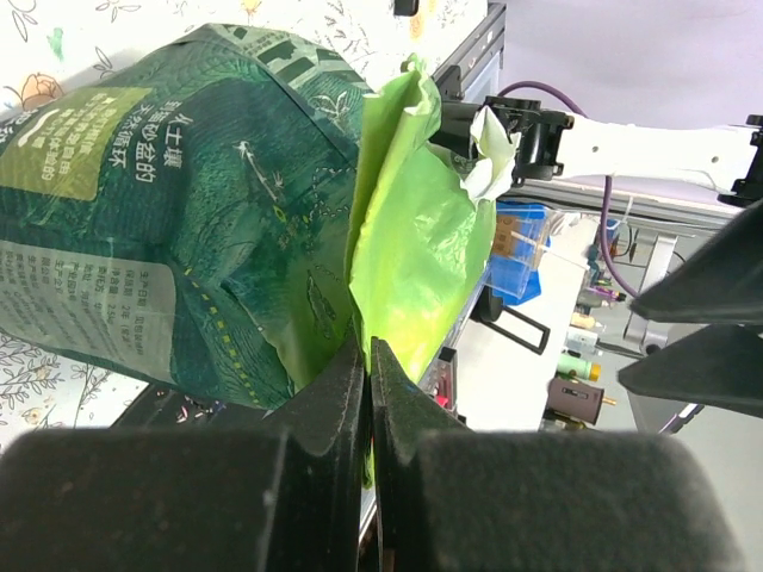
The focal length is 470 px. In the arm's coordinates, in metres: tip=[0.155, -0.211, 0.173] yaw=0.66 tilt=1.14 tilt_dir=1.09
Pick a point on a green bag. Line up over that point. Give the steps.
Green bag: at (175, 196)
Going straight down, the gripper lands at: (63, 255)
Offset right in the picture ≈ -0.014 m, ignoring height (the point only appears right of the landing spot because of the viewpoint)
Offset up in the picture ≈ 0.045 m
Picture right, in the arm's axes = (cos(yaw), sin(yaw)) = (cos(0.66), sin(0.66)) = (0.790, 0.613)
Picture up, in the arm's axes = (-sin(yaw), cos(yaw)) = (-0.613, 0.790)
Move = offset right × picture right + offset up × picture up = -0.014 × (0.790, 0.613) + 0.045 × (-0.613, 0.790) = (-0.039, 0.027) m
New position = tip + move = (0.155, -0.211) + (-0.039, 0.027) = (0.116, -0.184) m
Distance to move = √((-0.039)² + 0.027²) = 0.047 m
Lined up to begin with (within 0.02 m)? 0.047 ≥ 0.02, so no
